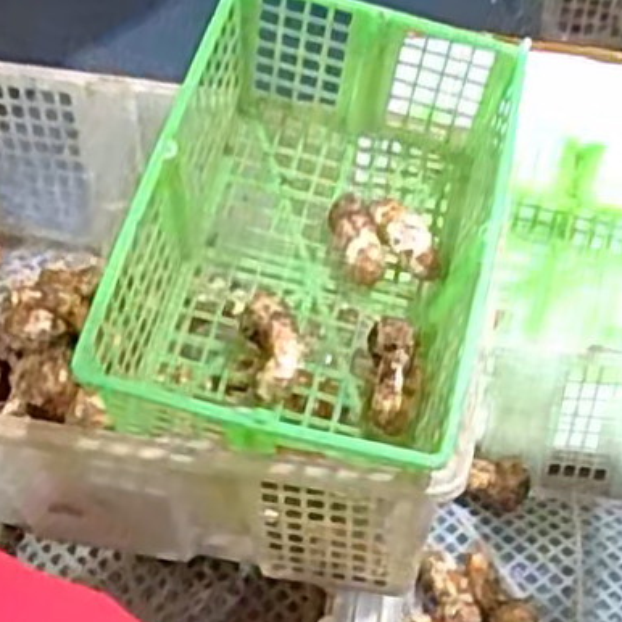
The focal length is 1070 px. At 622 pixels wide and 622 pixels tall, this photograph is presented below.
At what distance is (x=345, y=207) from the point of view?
75.3 cm

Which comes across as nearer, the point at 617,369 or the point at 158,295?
the point at 158,295

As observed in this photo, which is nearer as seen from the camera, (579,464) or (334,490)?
(334,490)

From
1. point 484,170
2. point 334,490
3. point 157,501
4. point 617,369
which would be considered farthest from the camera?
point 617,369

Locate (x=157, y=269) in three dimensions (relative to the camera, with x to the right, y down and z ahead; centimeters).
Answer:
(-9.6, -2.5, 69.1)

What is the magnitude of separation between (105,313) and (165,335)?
9.4cm

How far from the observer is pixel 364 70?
2.656 ft

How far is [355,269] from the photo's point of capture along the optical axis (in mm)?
744

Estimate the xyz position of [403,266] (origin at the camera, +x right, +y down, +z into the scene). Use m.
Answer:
(0.065, -0.031, 0.750)

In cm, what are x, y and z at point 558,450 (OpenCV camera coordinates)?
(22.8, 12.8, 96.7)

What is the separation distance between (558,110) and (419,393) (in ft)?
1.872

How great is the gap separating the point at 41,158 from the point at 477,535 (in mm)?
492

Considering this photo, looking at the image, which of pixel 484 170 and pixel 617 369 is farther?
pixel 617 369

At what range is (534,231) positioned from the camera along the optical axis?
1.076 m

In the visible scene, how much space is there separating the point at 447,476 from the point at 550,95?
667 mm

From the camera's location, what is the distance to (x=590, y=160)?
1.027m

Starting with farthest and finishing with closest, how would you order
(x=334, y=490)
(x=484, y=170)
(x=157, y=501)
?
(x=484, y=170) → (x=157, y=501) → (x=334, y=490)

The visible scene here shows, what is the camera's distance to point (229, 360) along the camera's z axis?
70.9 centimetres

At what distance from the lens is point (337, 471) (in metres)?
0.602

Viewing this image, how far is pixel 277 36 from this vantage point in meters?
0.799

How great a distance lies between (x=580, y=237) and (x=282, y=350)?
49.6 cm

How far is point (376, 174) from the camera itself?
2.783ft

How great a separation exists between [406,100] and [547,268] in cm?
31.4
